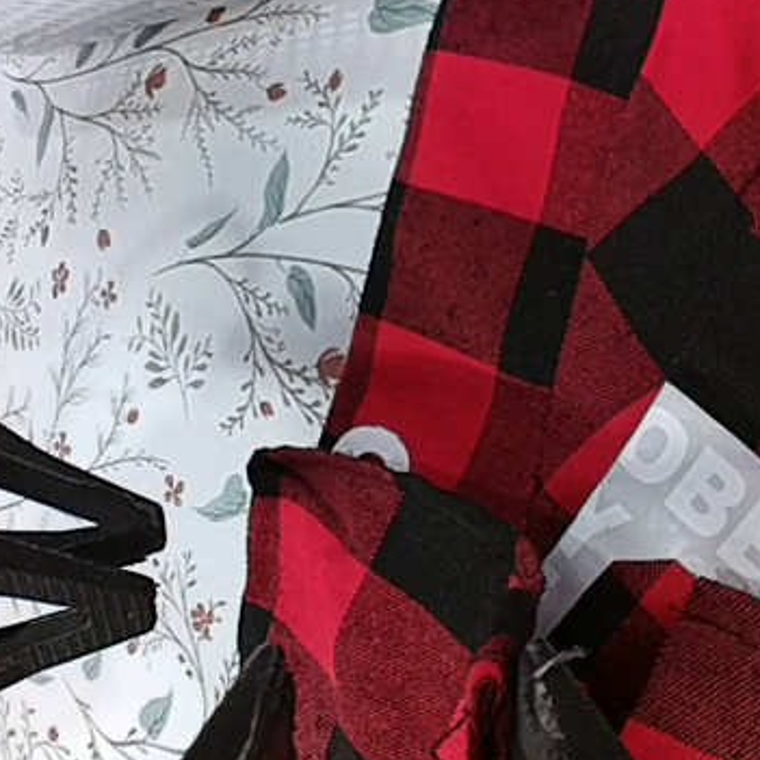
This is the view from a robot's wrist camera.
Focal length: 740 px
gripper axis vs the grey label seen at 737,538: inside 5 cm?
no
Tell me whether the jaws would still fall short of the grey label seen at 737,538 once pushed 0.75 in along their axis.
yes
